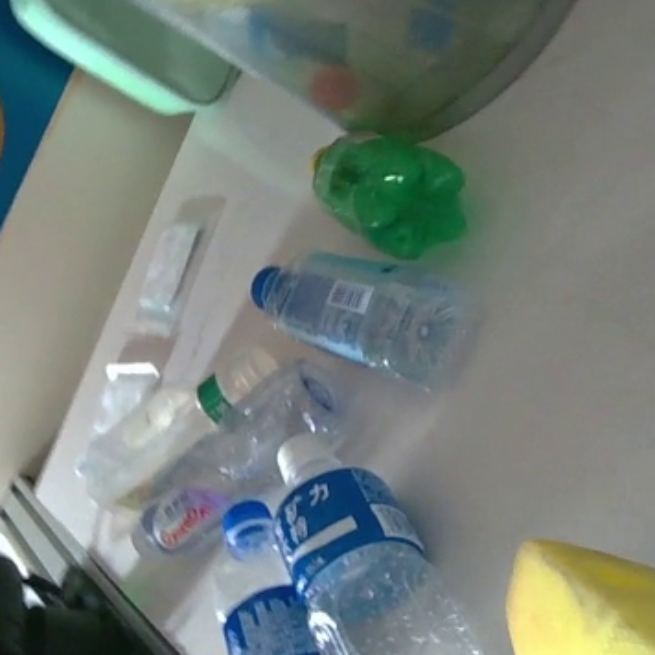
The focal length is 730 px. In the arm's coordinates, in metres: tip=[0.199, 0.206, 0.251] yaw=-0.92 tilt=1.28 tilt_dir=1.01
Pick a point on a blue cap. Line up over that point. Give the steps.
Blue cap: pixel (264, 282)
Spot straight below the gripper: right of the image
Gap right in the image ≈ -0.203 m
Gap up in the image ≈ 0.280 m
Image right, in the arm's axes = (cos(yaw), sin(yaw)) = (cos(-0.92), sin(-0.92)) = (0.606, -0.796)
Image up, in the arm's axes = (-sin(yaw), cos(yaw)) = (0.796, 0.606)
Move = gap right * image right + gap up * image up = -0.203 * (0.606, -0.796) + 0.280 * (0.796, 0.606) = (0.100, 0.331) m
New position = tip + move = (0.199, 0.206) + (0.100, 0.331) = (0.299, 0.537) m
Length of the move = sqrt(0.100^2 + 0.331^2) = 0.346 m
Lined up already (within 0.02 m)? 0.346 >= 0.02, so no
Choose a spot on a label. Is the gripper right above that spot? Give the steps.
Label: pixel (341, 512)
Spot straight below the gripper: right of the image
Gap right in the image ≈ -0.143 m
Gap up in the image ≈ 0.099 m
Image right, in the arm's axes = (cos(yaw), sin(yaw)) = (cos(-0.92), sin(-0.92)) = (0.606, -0.796)
Image up, in the arm's axes = (-sin(yaw), cos(yaw)) = (0.796, 0.606)
Move = gap right * image right + gap up * image up = -0.143 * (0.606, -0.796) + 0.099 * (0.796, 0.606) = (-0.008, 0.174) m
New position = tip + move = (0.199, 0.206) + (-0.008, 0.174) = (0.191, 0.380) m
Length of the move = sqrt((-0.008)^2 + 0.174^2) = 0.174 m
Lined up (within 0.02 m)? 0.174 >= 0.02, so no
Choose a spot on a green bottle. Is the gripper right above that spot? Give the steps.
Green bottle: pixel (390, 190)
Spot straight below the gripper: right of the image
Gap right in the image ≈ -0.080 m
Gap up in the image ≈ 0.257 m
Image right, in the arm's axes = (cos(yaw), sin(yaw)) = (cos(-0.92), sin(-0.92)) = (0.606, -0.796)
Image up, in the arm's axes = (-sin(yaw), cos(yaw)) = (0.796, 0.606)
Move = gap right * image right + gap up * image up = -0.080 * (0.606, -0.796) + 0.257 * (0.796, 0.606) = (0.156, 0.219) m
New position = tip + move = (0.199, 0.206) + (0.156, 0.219) = (0.355, 0.425) m
Length of the move = sqrt(0.156^2 + 0.219^2) = 0.269 m
Lined up (within 0.02 m)? 0.269 >= 0.02, so no
